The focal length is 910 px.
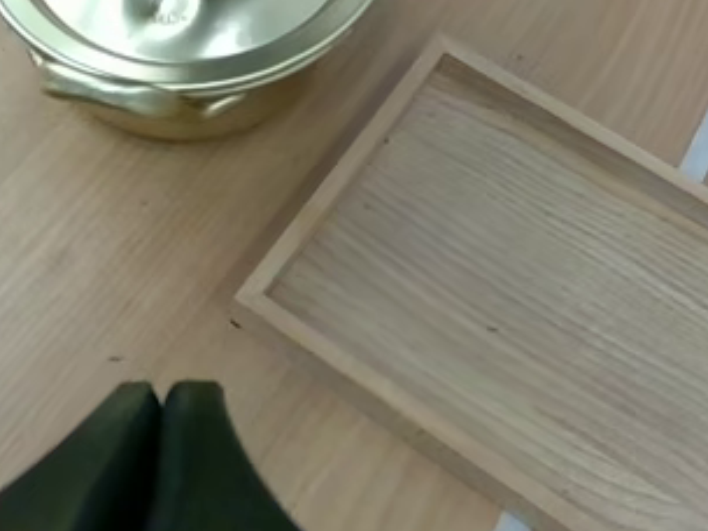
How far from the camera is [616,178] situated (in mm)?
409

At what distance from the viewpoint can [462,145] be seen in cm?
40.6

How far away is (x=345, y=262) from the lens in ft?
1.234

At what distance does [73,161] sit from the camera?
0.385 metres

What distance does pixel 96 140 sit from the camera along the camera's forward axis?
15.37 inches

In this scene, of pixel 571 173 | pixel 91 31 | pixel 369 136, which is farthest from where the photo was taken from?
pixel 571 173

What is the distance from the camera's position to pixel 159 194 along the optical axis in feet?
1.263

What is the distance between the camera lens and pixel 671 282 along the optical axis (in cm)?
39.4

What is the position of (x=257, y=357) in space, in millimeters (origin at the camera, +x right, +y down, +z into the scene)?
(-39, 36, 364)

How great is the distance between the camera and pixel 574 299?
38.5 cm

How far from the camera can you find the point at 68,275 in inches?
14.36

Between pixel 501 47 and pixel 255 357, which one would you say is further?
pixel 501 47

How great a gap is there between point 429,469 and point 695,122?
0.214 meters

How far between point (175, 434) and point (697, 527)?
304mm

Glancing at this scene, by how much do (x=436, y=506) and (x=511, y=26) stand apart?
23.4cm

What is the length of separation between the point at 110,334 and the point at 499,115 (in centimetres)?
19.7

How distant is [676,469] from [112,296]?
0.228m

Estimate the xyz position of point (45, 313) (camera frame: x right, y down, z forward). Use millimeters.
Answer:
(-124, 19, 357)

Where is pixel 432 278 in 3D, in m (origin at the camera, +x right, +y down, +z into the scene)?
(0.031, 0.004, 0.379)

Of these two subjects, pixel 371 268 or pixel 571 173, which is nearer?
pixel 371 268

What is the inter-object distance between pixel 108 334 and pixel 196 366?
0.038 m

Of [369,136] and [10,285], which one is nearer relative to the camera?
[10,285]

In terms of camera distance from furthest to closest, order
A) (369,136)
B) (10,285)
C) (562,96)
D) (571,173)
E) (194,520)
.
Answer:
(562,96) > (571,173) > (369,136) > (10,285) > (194,520)
